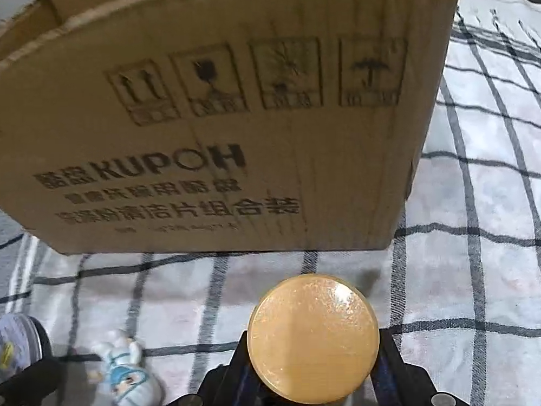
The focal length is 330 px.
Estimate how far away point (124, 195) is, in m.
0.128
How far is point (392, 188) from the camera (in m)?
0.125
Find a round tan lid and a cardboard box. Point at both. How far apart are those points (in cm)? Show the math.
Round tan lid: at (314, 329), depth ≈ 9.6 cm
Cardboard box: at (227, 84), depth ≈ 7.9 cm
Offset across the image ≈ 7.1 cm
Depth offset = 9.6 - 7.9 = 1.7 cm
Straight-line distance = sqrt(offset across the image^2 + depth offset^2) = sqrt(7.1^2 + 1.7^2) = 7.3 cm
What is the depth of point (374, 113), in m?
0.089
